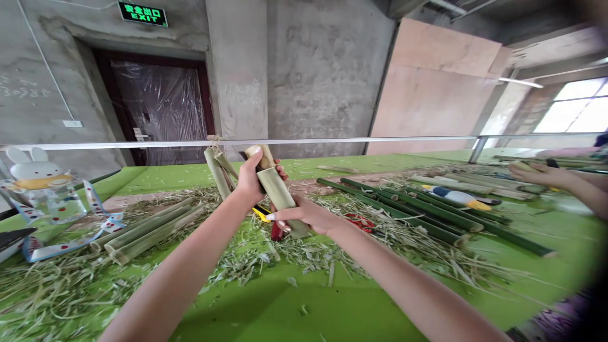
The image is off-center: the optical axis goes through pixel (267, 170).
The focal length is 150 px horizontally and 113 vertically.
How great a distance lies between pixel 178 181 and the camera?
799mm

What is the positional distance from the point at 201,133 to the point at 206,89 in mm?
645

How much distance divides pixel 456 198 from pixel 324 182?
1.399 ft

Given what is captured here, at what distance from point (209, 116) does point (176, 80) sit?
526 mm

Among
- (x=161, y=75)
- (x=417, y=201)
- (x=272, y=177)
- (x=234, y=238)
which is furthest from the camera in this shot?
(x=161, y=75)

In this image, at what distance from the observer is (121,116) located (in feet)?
5.202

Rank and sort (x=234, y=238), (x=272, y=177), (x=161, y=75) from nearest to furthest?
1. (x=272, y=177)
2. (x=234, y=238)
3. (x=161, y=75)

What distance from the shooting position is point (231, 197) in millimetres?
244

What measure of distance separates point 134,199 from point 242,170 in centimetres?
58.5

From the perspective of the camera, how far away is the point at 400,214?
422 mm

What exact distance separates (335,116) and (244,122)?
70.34 inches

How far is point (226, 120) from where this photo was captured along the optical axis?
161.4 cm

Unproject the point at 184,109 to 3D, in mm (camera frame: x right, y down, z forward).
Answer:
(-984, -965, 1792)

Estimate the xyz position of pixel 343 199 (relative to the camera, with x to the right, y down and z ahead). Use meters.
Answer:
(0.288, 0.144, 0.568)

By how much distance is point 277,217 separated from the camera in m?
0.238

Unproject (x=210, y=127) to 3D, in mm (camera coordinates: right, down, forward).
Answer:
(-750, -756, 1996)

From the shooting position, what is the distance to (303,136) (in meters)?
2.473

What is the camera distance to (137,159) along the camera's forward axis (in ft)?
6.490

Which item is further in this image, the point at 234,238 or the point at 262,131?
the point at 262,131

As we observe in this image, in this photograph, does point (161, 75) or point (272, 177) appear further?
point (161, 75)

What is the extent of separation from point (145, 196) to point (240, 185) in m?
0.577

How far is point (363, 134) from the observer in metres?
2.864
